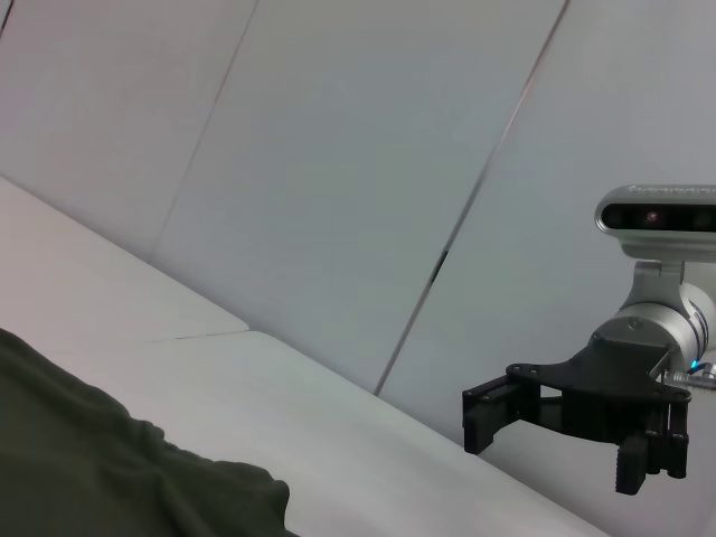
Where along the depth axis is the spot at pixel (248, 502), counting from the camera?
A. 447 millimeters B. 935 millimeters
A
Depth reading at the spot at pixel (205, 151)?
A. 979 millimeters B. 1728 millimeters C. 3050 millimeters
A
What's the camera depth reading for the spot at pixel (520, 157)?
A. 499 millimeters B. 824 millimeters
B
Given 1300 millimeters, is the spot at pixel (115, 366) nearer the camera than that?
A. Yes B. No
A
Work out whether the spot at pixel (88, 246) or the spot at pixel (271, 383) is the more distant one.
A. the spot at pixel (271, 383) B. the spot at pixel (88, 246)
B
How far is the spot at pixel (257, 171) from me, looking through this camera?
A. 1789 millimeters B. 3368 millimeters C. 950 millimeters D. 505 millimeters
C
